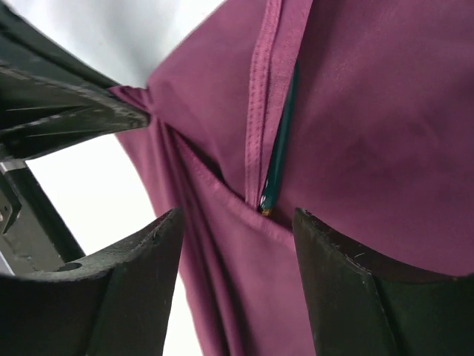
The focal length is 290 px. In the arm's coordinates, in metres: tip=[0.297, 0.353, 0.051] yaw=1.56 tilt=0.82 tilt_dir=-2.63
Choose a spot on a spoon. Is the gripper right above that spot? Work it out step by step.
Spoon: pixel (278, 148)
Spot straight below the gripper: (257, 201)
Gap right in the picture ≈ 0.013 m
Gap up in the picture ≈ 0.032 m
Picture right, in the arm's axes = (cos(yaw), sin(yaw)) = (cos(1.56), sin(1.56)) = (0.011, 1.000)
Picture up, in the arm's axes = (-sin(yaw), cos(yaw)) = (-1.000, 0.011)
Move = gap right * picture right + gap up * picture up = 0.013 * (0.011, 1.000) + 0.032 * (-1.000, 0.011) = (-0.032, 0.013) m
New position = tip + move = (0.297, 0.353) + (-0.032, 0.013) = (0.265, 0.366) m
Length of the move = sqrt((-0.032)^2 + 0.013^2) = 0.035 m
Lined up (within 0.02 m)? 0.035 >= 0.02, so no
